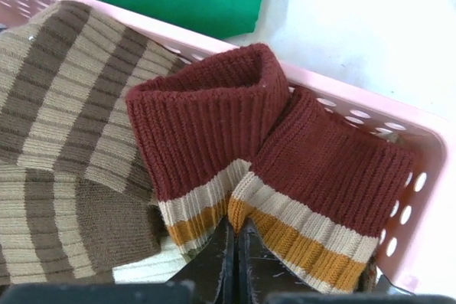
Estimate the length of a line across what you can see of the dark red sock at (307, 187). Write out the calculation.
Real size ~ 5.8 cm
Edges: (255, 157), (381, 231)
Size in the image = sqrt((381 - 255)**2 + (231 - 157)**2) = 146 px
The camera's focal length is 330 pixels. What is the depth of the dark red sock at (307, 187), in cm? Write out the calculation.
Depth = focal length * real size / size in the image = 330 * 5.8 / 146 = 13.1 cm
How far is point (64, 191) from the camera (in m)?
0.122
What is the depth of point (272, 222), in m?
0.130
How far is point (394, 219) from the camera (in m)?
0.139
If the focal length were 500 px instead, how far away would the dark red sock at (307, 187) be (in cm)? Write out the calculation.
Depth = focal length * real size / size in the image = 500 * 5.8 / 146 = 19.9 cm
